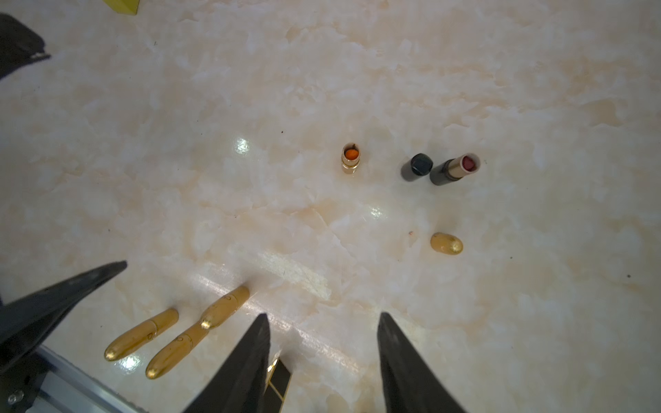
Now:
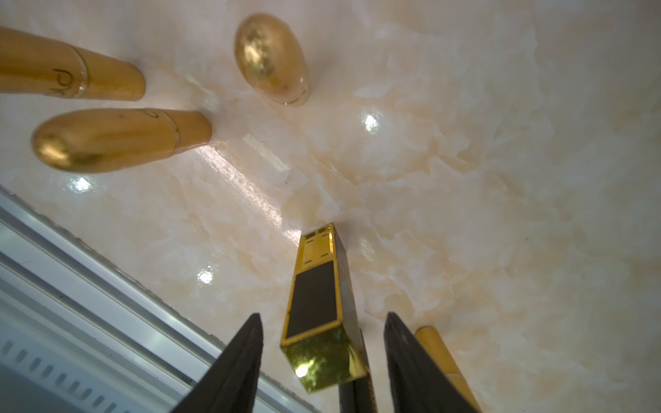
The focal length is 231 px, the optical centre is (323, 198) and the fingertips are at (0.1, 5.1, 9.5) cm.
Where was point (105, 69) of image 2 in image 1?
[162, 320]
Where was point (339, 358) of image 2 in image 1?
out of view
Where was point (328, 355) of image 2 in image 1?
out of view
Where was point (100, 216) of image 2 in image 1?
[158, 392]
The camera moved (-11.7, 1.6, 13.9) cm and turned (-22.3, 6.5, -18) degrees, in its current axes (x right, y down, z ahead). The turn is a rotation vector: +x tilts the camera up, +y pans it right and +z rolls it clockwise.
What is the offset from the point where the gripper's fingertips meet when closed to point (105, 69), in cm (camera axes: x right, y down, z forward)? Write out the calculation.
Same point in image 1: (162, 320)
Lens distortion: small, but non-square pixels can throw off triangulation
Estimated depth ~ 10.0 cm
Right of the camera ~ -9.4 cm
Down from the camera ~ -5.2 cm
From the fingertips = (right, down, depth) - fingertips = (-9.4, -5.2, 10.0) - (0.1, 5.1, 9.5) = (-9.5, -10.3, 0.5) cm
Would closing now pinch that exact spot? no
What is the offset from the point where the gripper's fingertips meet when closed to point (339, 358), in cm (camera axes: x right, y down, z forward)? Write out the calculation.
Same point in image 1: out of view, so can't triangulate
Estimated depth ~ 7.5 cm
Right of the camera ~ 0.5 cm
Down from the camera ~ 4.9 cm
From the fingertips = (right, down, depth) - fingertips = (0.5, 4.9, 7.5) - (0.1, 5.1, 9.5) = (0.4, -0.2, -2.0) cm
Would closing now pinch that exact spot? maybe
